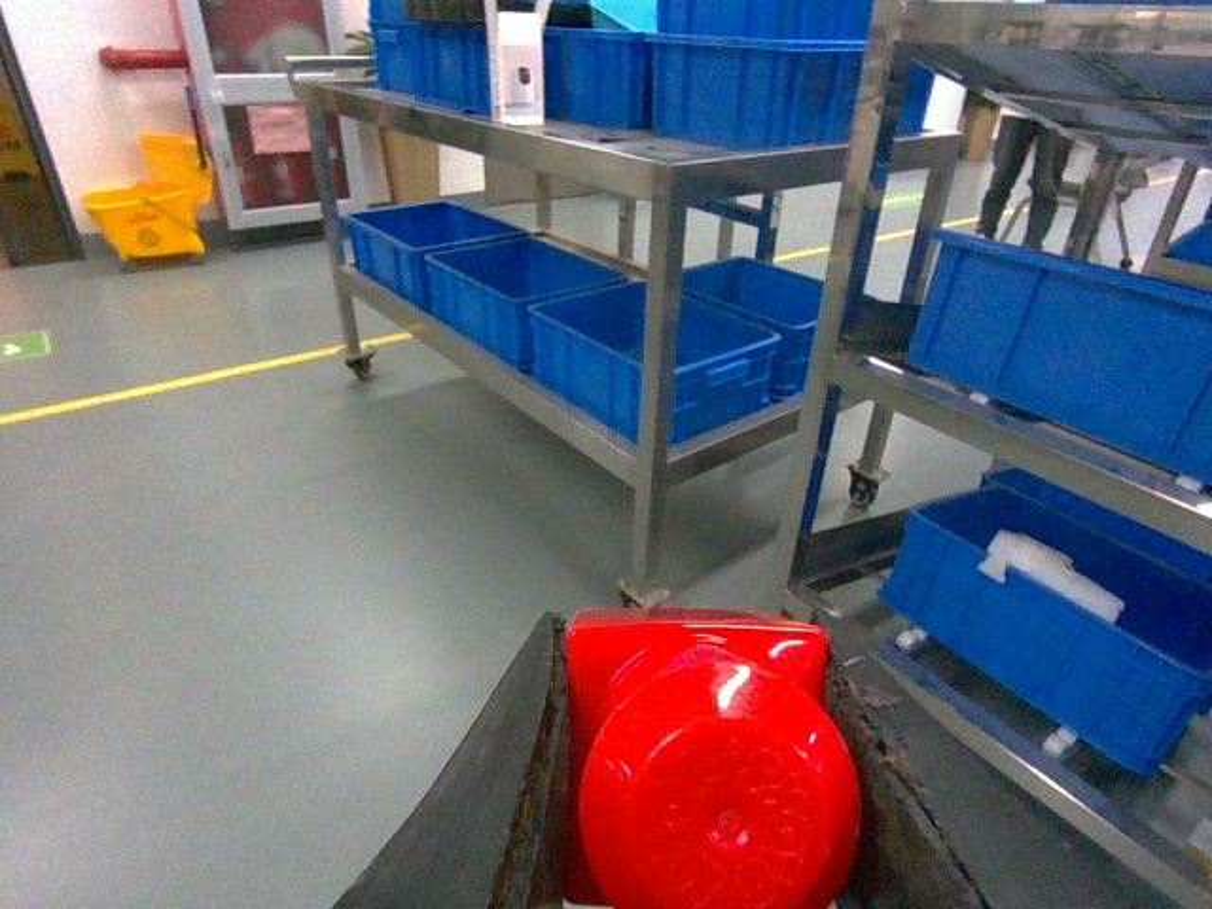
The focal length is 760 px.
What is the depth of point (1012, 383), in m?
0.92
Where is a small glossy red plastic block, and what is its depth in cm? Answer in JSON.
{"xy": [712, 767], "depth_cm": 6.9}
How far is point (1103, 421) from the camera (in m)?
0.85
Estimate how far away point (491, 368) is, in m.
1.71
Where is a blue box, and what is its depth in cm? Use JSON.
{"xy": [1125, 682], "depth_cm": 97.5}
